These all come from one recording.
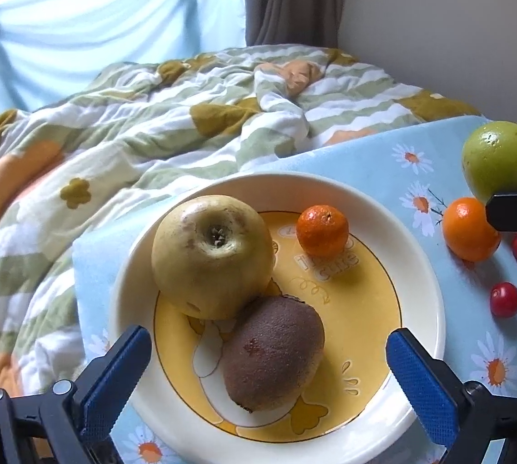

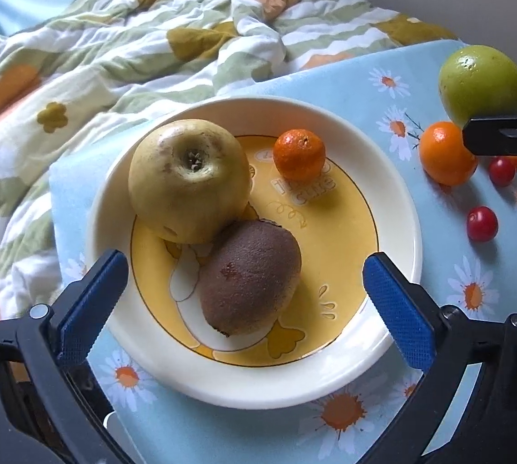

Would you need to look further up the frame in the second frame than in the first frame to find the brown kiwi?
Yes
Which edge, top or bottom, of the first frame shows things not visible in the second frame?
Top
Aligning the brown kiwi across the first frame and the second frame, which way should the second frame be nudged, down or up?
Down
